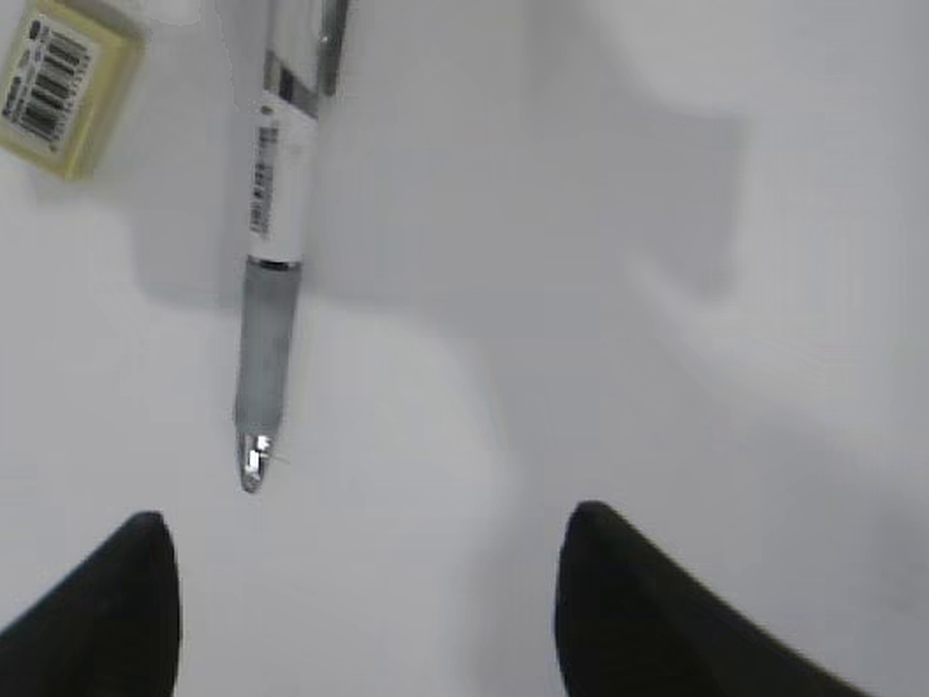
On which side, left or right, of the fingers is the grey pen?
Left
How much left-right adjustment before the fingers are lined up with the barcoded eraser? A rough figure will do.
6 cm left
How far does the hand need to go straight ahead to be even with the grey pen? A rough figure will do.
7 cm
